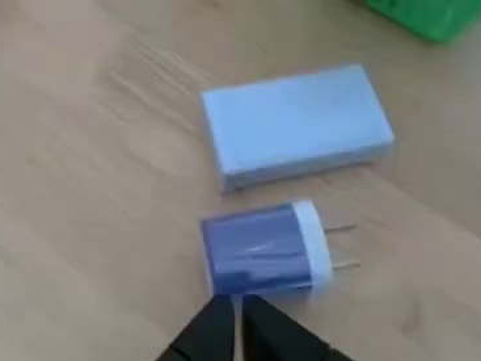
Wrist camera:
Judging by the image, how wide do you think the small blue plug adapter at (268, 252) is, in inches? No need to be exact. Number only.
1
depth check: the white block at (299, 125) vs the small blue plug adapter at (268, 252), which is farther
white block
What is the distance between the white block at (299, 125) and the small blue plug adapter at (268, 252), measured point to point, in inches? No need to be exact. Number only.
2
